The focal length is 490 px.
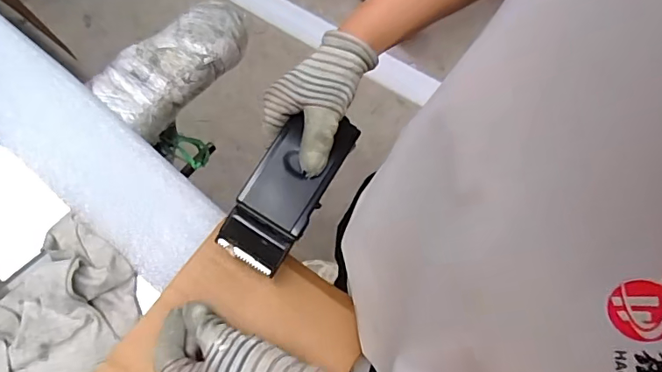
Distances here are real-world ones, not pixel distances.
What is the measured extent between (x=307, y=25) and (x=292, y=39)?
0.070 m

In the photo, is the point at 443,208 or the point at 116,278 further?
the point at 116,278

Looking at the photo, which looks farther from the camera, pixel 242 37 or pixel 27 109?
pixel 242 37

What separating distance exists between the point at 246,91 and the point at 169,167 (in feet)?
3.842

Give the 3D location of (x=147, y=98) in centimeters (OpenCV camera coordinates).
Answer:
(-20.9, -10.0, 54.2)

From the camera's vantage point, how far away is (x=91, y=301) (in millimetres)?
423

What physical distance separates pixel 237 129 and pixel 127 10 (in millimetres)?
598

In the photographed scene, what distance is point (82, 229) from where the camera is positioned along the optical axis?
1.448 feet

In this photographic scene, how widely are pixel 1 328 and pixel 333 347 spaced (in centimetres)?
28.1

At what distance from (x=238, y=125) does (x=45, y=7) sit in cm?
74.7

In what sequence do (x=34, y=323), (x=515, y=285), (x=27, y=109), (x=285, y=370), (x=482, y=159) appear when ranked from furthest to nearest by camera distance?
1. (x=27, y=109)
2. (x=34, y=323)
3. (x=285, y=370)
4. (x=482, y=159)
5. (x=515, y=285)

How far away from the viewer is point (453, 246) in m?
0.289

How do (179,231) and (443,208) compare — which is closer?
(443,208)

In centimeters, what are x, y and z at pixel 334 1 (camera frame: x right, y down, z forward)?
(1.0, -66.9, 177.7)

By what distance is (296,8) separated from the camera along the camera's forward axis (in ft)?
5.417

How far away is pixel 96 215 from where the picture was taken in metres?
0.452

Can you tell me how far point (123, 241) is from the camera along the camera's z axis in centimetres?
44.7

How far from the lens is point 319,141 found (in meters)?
0.399

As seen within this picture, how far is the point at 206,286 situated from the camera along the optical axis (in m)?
0.424

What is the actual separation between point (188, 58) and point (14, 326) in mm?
336

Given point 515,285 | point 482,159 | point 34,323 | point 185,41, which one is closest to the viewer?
point 515,285

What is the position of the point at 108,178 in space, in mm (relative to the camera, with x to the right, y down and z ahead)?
(-216, -8, 457)

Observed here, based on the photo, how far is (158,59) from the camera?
0.560 m
